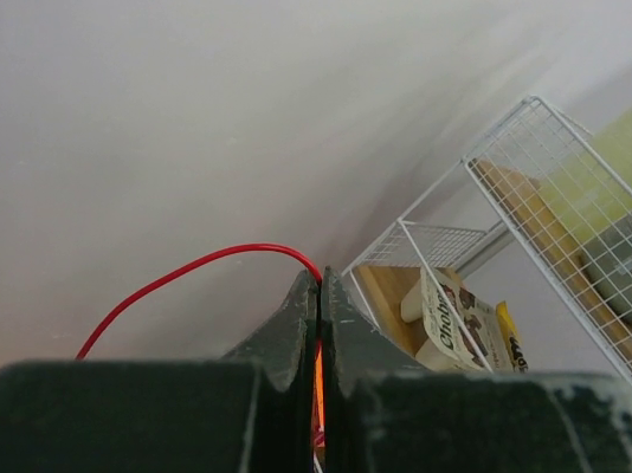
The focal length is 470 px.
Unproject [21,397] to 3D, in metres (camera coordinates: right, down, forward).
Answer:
(-0.020, 0.011, 0.033)

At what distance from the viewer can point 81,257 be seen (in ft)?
1.085

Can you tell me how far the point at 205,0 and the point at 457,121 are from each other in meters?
0.292

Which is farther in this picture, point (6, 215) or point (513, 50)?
point (513, 50)

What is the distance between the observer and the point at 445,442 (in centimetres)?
3.0

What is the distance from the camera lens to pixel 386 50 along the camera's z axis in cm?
31.0

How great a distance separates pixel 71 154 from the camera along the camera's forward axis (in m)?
0.254

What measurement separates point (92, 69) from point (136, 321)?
0.289 metres

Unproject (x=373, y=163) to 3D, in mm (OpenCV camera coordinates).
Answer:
(54, -68, 429)

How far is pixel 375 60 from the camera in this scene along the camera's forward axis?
31.4 cm

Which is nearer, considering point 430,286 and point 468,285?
point 430,286

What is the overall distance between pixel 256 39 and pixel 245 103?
0.149 feet

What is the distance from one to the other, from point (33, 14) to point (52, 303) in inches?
9.44

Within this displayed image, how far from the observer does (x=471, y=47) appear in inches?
14.00

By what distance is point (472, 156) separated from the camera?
1.298ft

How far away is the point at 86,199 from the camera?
0.287 meters

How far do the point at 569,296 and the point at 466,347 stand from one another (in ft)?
0.379

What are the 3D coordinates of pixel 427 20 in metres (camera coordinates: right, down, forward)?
(0.076, -0.146, 0.306)

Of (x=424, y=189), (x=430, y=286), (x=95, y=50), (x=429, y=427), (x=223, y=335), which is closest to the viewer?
(x=429, y=427)

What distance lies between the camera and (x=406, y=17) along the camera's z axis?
294 mm

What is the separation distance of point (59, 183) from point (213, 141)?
3.67 inches

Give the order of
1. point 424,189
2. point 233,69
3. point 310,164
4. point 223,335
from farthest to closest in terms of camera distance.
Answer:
point 223,335 > point 424,189 > point 310,164 > point 233,69
